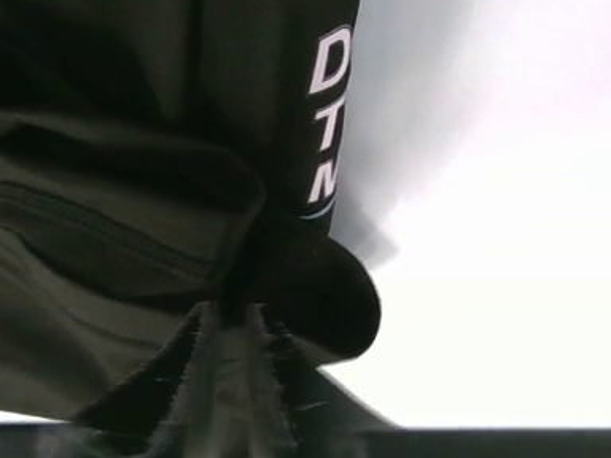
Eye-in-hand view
What lateral offset separates the black cloth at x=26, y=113 from the gripper's fingertips?
Answer: Left by 4.5 cm.
Going 4 cm along the direction the fingers point: short of the black cloth still? (Y/N)
Answer: N.
